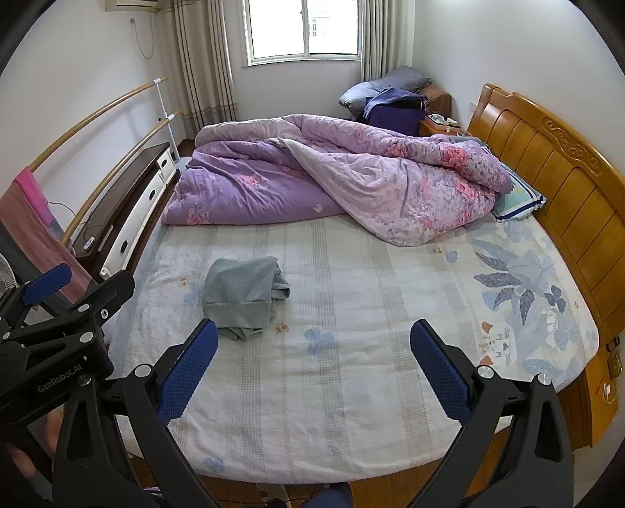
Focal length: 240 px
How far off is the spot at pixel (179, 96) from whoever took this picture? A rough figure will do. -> 2.3m
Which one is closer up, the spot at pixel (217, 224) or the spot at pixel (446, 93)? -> the spot at pixel (217, 224)
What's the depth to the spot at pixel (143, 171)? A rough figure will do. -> 1.5m
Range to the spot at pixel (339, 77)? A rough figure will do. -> 2.4m
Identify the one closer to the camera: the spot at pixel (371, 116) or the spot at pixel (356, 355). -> the spot at pixel (356, 355)
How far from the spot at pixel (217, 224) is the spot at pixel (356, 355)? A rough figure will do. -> 0.7m
